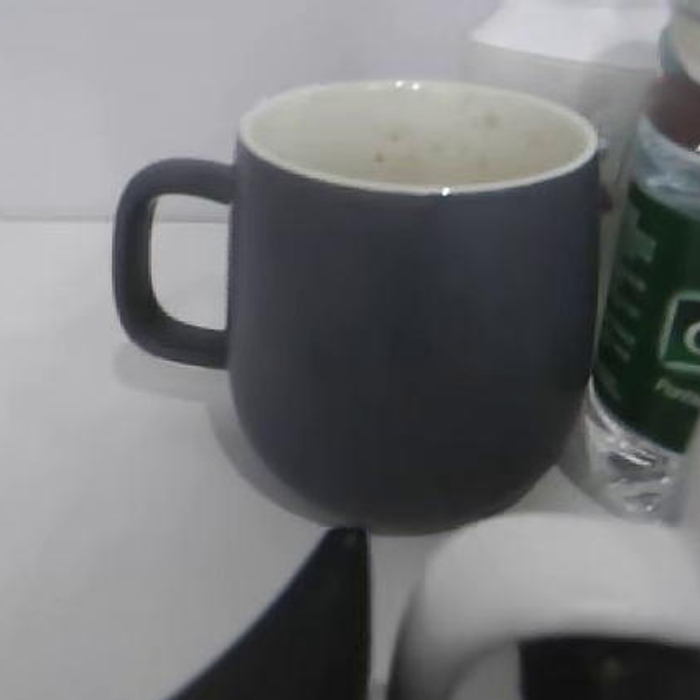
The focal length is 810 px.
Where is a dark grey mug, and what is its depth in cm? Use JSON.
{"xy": [410, 315], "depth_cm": 15.4}
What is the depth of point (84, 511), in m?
0.190
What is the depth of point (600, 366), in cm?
19.1
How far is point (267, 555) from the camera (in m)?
0.180
